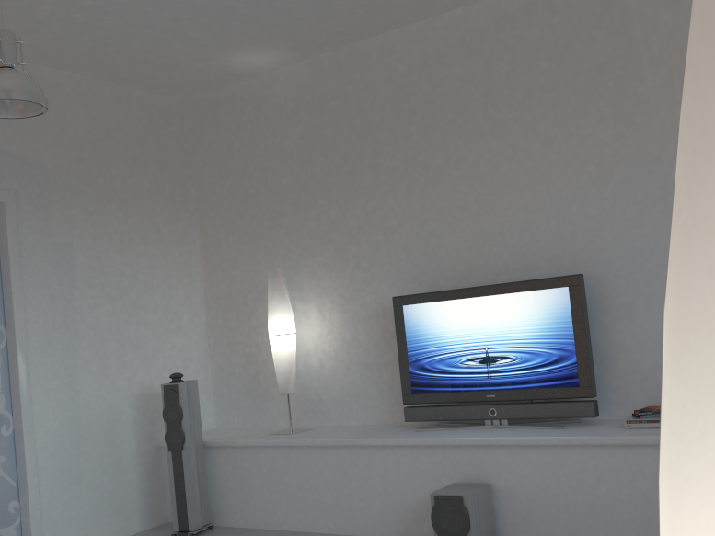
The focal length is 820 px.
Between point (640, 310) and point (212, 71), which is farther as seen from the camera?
point (212, 71)

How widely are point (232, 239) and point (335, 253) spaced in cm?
108

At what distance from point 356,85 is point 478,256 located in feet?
5.37

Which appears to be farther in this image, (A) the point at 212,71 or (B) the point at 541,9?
(A) the point at 212,71

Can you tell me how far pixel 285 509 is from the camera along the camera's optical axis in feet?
18.9

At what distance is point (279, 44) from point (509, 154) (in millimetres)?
1913

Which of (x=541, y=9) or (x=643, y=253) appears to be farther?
(x=541, y=9)

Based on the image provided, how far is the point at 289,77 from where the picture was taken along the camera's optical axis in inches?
257

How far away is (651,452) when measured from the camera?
169 inches

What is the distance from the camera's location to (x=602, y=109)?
16.6 ft

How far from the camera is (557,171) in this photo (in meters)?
5.24

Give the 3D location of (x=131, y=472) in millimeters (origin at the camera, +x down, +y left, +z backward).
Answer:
(1550, 1716, -6217)

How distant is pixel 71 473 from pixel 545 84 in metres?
4.22

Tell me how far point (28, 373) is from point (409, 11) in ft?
11.8

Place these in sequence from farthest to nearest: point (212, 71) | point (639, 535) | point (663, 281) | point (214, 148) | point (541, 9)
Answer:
point (214, 148) > point (212, 71) > point (541, 9) > point (663, 281) > point (639, 535)

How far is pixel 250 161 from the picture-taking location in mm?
6755

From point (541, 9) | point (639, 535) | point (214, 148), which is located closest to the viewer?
point (639, 535)

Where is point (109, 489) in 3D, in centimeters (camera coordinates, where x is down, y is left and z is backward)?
(164, 182, -605)

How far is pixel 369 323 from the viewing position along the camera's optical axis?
608 centimetres

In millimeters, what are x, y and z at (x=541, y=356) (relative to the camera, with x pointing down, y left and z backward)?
(551, -1148, -5041)

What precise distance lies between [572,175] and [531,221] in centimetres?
40

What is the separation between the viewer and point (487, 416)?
5249 mm

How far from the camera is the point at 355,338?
6.15 metres
